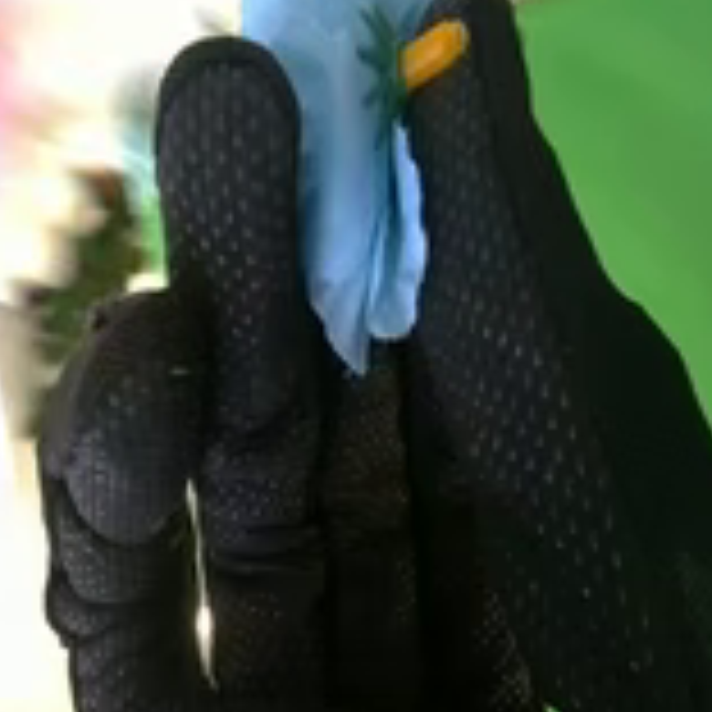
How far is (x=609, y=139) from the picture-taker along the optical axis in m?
1.192

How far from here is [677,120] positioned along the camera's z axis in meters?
1.142

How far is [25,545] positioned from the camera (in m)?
2.520

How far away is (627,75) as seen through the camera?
1164 millimetres

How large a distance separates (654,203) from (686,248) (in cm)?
8.6

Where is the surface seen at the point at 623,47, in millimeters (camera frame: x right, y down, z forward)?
(575, -373, 1159)

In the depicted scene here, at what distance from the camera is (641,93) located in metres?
1.159

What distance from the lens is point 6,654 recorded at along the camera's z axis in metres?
2.617

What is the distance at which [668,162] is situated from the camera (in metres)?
1.158

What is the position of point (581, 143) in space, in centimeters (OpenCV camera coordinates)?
(51.1, -27.0, 121.0)

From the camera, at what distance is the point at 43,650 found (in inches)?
102.00

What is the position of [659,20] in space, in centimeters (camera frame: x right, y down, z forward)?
(63.4, -39.4, 112.9)

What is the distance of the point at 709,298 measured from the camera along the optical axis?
3.811 ft
